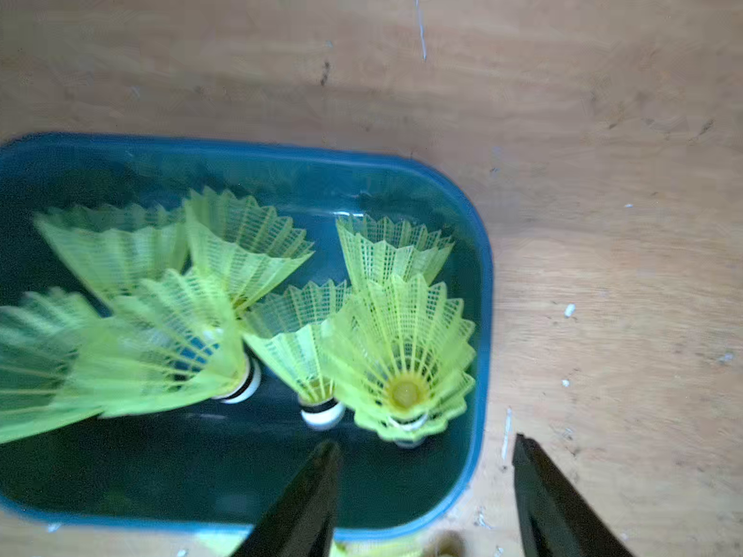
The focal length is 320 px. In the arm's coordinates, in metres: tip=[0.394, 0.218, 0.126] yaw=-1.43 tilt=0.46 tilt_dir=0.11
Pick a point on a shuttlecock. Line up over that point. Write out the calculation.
Shuttlecock: at (401, 353)
Spot straight below the gripper: (415, 401)
Gap right in the picture ≈ -0.006 m
Gap up in the picture ≈ 0.019 m
Picture right, in the arm's axes = (cos(yaw), sin(yaw)) = (cos(-1.43), sin(-1.43)) = (0.140, -0.990)
Picture up, in the arm's axes = (-sin(yaw), cos(yaw)) = (0.990, 0.140)
Move = gap right * picture right + gap up * picture up = -0.006 * (0.140, -0.990) + 0.019 * (0.990, 0.140) = (0.018, 0.009) m
Goal = tip + move = (0.394, 0.218) + (0.018, 0.009) = (0.412, 0.227) m
Distance to move = sqrt(0.018^2 + 0.009^2) = 0.02012 m
Lined up before the move (within 0.02 m)? 0.02012 >= 0.02, so no
